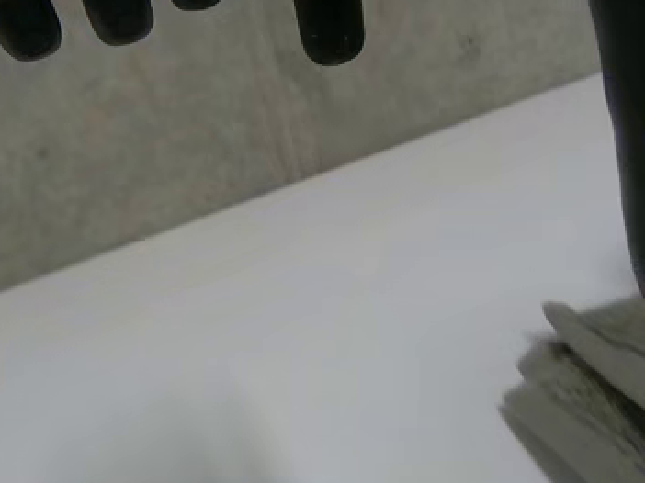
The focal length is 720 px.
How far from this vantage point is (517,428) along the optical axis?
0.32 m

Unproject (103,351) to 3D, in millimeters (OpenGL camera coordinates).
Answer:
(-142, -71, -470)

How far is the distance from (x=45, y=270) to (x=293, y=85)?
274 millimetres

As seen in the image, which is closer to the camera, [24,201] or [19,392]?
[19,392]

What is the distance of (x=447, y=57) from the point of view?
0.71 m

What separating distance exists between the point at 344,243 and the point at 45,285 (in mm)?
256

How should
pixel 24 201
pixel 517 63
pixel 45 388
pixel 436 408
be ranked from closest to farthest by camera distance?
pixel 436 408 → pixel 45 388 → pixel 24 201 → pixel 517 63

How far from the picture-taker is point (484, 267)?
457 millimetres

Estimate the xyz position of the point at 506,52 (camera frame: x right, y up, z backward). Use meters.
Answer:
(0.190, 0.196, -0.740)

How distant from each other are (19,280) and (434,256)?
357 millimetres

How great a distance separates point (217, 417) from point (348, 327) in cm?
9.4

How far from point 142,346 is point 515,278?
0.24 m

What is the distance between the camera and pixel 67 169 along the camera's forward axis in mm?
605

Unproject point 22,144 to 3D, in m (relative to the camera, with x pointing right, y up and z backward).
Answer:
(-0.245, 0.080, -0.586)

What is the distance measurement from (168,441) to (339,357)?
10.1cm

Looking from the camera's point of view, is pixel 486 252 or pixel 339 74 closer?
pixel 486 252

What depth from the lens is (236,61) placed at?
63.4 centimetres

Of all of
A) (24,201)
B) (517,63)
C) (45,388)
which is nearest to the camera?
(45,388)

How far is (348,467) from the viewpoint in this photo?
32.5 centimetres

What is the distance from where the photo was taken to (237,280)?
52.1cm

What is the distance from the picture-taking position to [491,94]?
746 millimetres

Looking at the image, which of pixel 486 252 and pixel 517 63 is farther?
pixel 517 63

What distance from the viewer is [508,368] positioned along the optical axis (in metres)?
0.36
